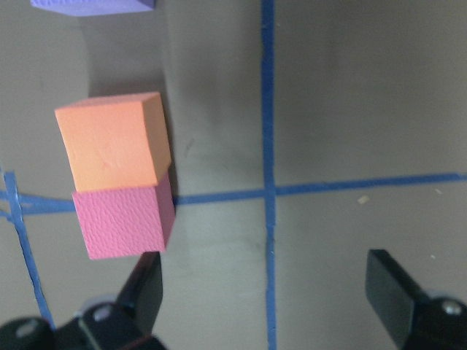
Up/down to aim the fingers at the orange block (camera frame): Up
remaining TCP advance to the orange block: 58 millimetres
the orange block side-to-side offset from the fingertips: 89 millimetres to the left
